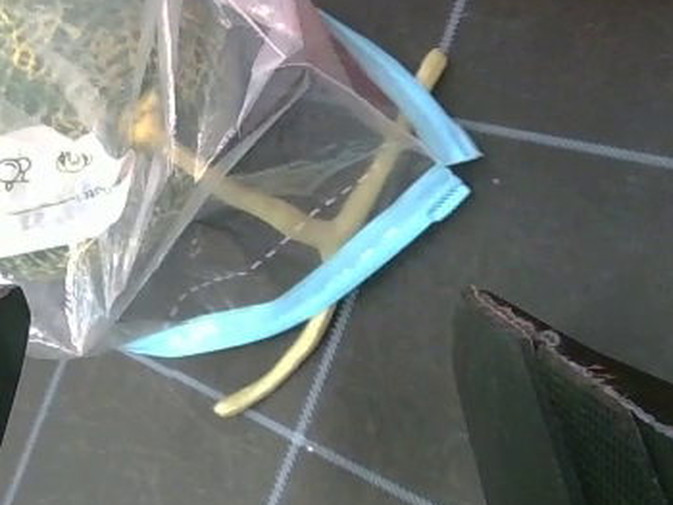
depth to the point at [77, 350] - 201 mm
larger camera distance the point at [50, 45] or the point at [662, 233] - the point at [662, 233]
distance from camera to the point at [45, 308] - 196 mm
depth reading for the point at [385, 373] - 228 mm
the point at [64, 333] camera distance - 200 mm
